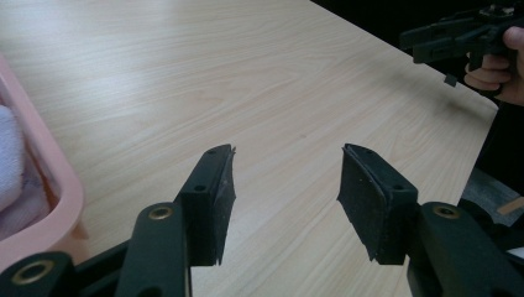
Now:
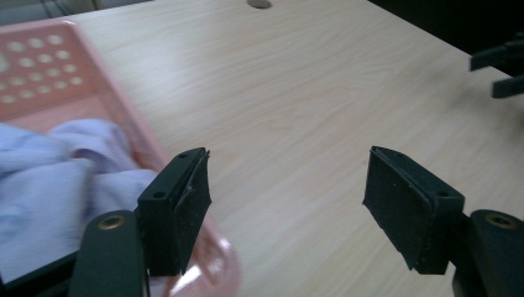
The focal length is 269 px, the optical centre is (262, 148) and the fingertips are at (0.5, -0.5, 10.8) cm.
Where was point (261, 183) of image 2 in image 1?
[180, 151]
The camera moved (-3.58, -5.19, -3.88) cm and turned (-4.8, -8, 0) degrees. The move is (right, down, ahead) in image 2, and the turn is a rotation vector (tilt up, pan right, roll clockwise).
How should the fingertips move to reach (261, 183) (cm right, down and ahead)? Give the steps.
Same point in image 1: (180, 151)
Lens distortion: small
Without the rotation = (180, 151) rotated by (4.8, 8, 0) degrees = (219, 129)
Disparity in y = 129 − 183 = -54 px
Pixels from centre = 129 − 148 = -19 px
Depth = (focal length × move down − pixels from centre × move ahead) / disparity = (269 × (-5.19) − (-19) × (-3.88)) / (-54) = (-1396.11 − 73.72) / (-54) = -1469.83 / (-54) = 27.2 cm
Right of the camera = (x − centre x) × depth / focal length = (261 − 262) × 27.2 / 269 = -0.1 cm
Down from the camera = (y − centre y) × depth / focal length = (183 − 148) × 27.2 / 269 = 3.5 cm
From the fingertips = (right, down, depth) − fingertips = (-0.1, 3.5, 27.2) − (0.5, -0.5, 10.8) = (-0.6, 4.0, 16.4) cm
Would the fingertips close on that exact spot? no
